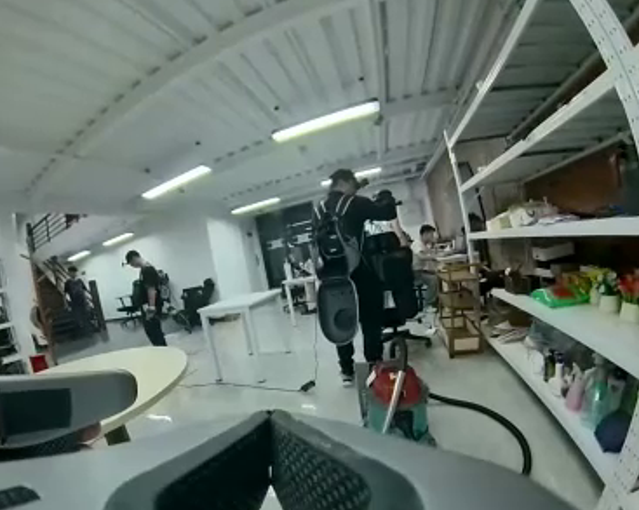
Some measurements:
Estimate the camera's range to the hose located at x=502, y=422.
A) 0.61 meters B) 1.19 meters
B
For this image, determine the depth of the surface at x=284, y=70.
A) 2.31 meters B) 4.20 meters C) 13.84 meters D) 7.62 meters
A
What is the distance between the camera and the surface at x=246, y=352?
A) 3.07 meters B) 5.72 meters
A
